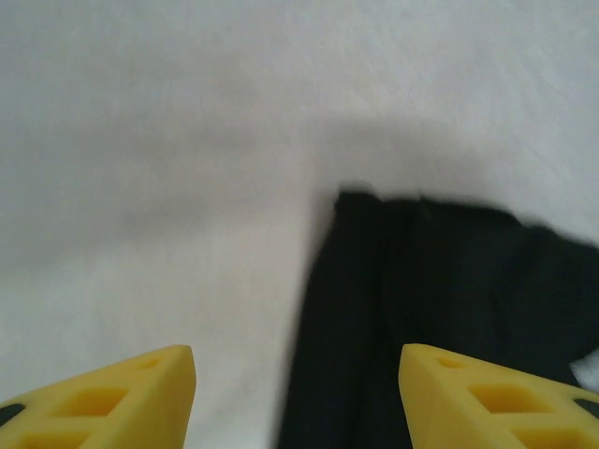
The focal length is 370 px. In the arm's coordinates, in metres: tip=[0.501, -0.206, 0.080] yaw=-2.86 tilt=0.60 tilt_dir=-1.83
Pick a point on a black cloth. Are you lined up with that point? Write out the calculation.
Black cloth: pixel (454, 276)
Going straight down, the gripper lands at: (250, 322)
Offset right in the image ≈ 0.084 m
Offset up in the image ≈ 0.016 m
Image right, in the arm's axes = (cos(yaw), sin(yaw)) = (cos(-2.86), sin(-2.86)) = (-0.961, -0.278)
Image up, in the arm's axes = (-sin(yaw), cos(yaw)) = (0.278, -0.961)
Move = offset right × image right + offset up × image up = 0.084 × (-0.961, -0.278) + 0.016 × (0.278, -0.961) = (-0.076, -0.039) m
Target = tip + move = (0.501, -0.206) + (-0.076, -0.039) = (0.425, -0.245) m
Distance to move = √((-0.076)² + (-0.039)²) = 0.085 m
Lined up (within 0.02 m)? 0.085 ≥ 0.02, so no
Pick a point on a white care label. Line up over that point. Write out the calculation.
White care label: pixel (581, 365)
Going straight down, the gripper lands at: (250, 322)
Offset right in the image ≈ 0.161 m
Offset up in the image ≈ -0.030 m
Image right, in the arm's axes = (cos(yaw), sin(yaw)) = (cos(-2.86), sin(-2.86)) = (-0.961, -0.278)
Image up, in the arm's axes = (-sin(yaw), cos(yaw)) = (0.278, -0.961)
Move = offset right × image right + offset up × image up = 0.161 × (-0.961, -0.278) + (-0.030) × (0.278, -0.961) = (-0.163, -0.016) m
Target = tip + move = (0.501, -0.206) + (-0.163, -0.016) = (0.338, -0.222) m
Distance to move = √((-0.163)² + (-0.016)²) = 0.164 m
Lined up before the move (within 0.02 m)? 0.164 ≥ 0.02, so no
